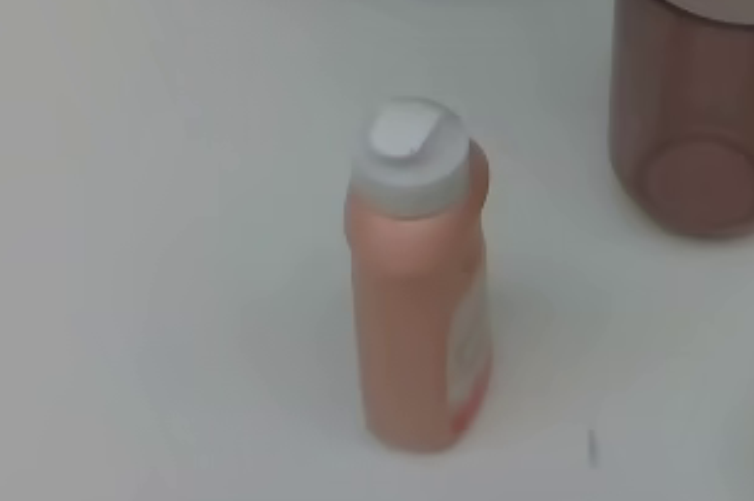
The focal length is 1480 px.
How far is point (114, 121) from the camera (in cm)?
48.8
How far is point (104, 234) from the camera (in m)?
0.461
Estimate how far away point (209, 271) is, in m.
0.454
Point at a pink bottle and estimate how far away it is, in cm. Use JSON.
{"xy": [418, 175], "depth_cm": 33.1}
